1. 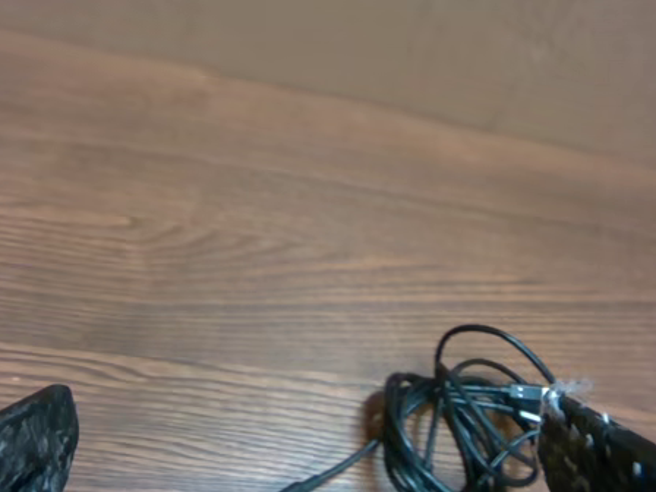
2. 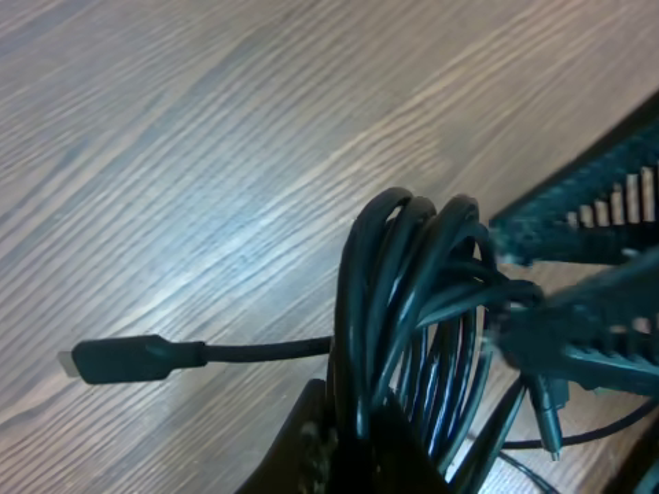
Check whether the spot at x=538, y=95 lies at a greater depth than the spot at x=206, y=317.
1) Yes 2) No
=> 1
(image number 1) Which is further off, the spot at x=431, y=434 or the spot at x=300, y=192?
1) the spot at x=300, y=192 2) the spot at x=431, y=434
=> 1
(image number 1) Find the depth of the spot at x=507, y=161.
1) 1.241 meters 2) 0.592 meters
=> 2
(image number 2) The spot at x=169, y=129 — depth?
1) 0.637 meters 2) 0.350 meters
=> 2
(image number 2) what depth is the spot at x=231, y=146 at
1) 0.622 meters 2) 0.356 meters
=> 2
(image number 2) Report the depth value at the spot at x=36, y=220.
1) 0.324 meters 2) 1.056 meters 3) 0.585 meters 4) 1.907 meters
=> 1
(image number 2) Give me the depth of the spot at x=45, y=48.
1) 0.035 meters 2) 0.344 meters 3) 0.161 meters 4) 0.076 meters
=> 2
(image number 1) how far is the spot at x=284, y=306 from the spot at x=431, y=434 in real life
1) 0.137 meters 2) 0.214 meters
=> 1
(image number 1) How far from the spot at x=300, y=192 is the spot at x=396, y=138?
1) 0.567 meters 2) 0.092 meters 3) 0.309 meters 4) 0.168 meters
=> 4
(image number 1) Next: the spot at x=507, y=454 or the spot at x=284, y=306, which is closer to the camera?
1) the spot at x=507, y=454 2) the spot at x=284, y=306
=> 1
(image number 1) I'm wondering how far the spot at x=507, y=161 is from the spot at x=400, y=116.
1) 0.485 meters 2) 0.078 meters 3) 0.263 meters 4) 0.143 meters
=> 4
